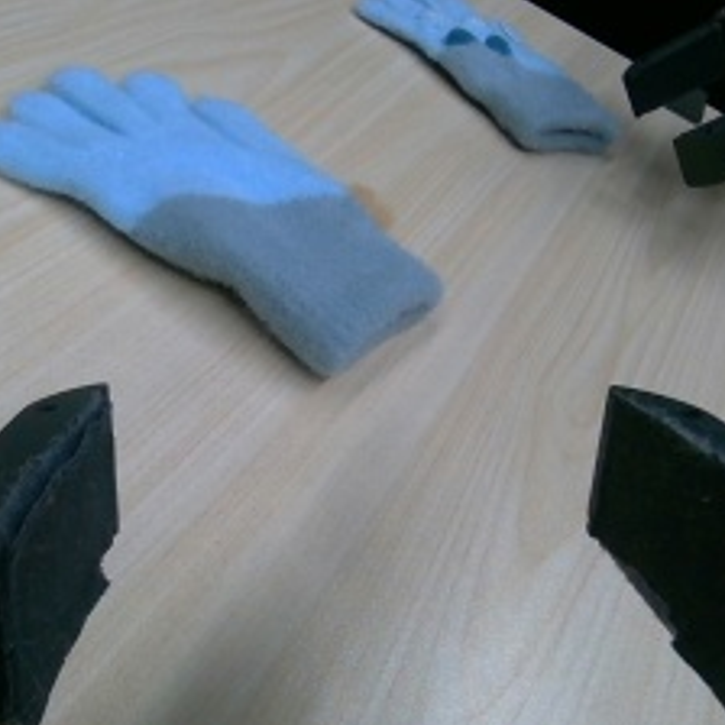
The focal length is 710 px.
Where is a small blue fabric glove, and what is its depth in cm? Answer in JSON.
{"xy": [166, 160], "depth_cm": 19.9}
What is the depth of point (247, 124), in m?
0.229
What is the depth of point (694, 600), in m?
0.079
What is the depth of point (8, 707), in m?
0.069
